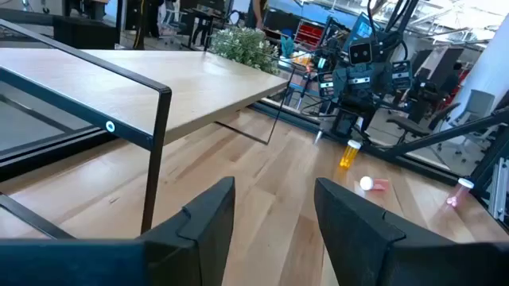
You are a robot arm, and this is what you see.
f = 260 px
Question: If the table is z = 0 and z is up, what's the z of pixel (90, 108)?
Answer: Its height is 15.0 cm.

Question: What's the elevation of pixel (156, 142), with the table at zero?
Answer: It's 14.8 cm up.

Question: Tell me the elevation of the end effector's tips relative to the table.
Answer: The drop is 17.2 cm.

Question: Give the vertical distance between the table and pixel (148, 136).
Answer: Its height is 14.9 cm.

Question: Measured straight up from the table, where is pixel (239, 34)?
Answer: Its height is 20.3 cm.

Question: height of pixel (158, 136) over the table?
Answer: Its height is 15.2 cm.

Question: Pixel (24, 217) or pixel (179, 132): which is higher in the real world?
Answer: It's pixel (179, 132).

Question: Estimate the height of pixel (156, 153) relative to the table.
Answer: Its height is 13.8 cm.

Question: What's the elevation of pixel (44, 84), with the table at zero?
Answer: Its height is 15.1 cm.

